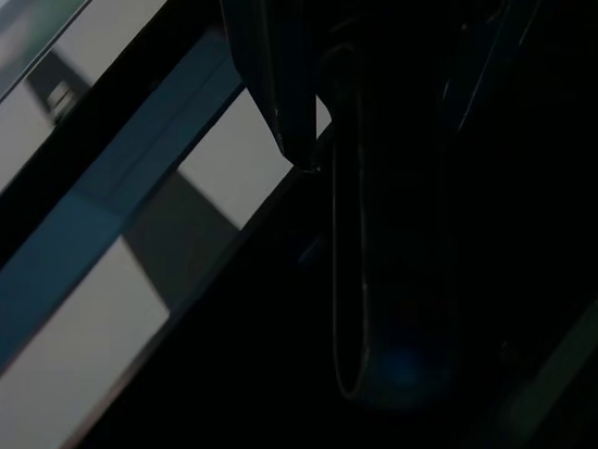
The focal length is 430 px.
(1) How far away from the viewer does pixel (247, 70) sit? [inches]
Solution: Depth: 3.0 inches.
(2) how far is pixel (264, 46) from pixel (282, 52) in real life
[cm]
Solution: Estimated: 0.4 centimetres.
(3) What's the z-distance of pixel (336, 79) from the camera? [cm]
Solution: It's 6.3 centimetres away.
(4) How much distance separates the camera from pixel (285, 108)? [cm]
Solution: Maybe 7.0 centimetres.
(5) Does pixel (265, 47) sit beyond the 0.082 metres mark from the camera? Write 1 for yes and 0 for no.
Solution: 0
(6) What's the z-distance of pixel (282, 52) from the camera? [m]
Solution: Roughly 0.063 metres from the viewpoint.
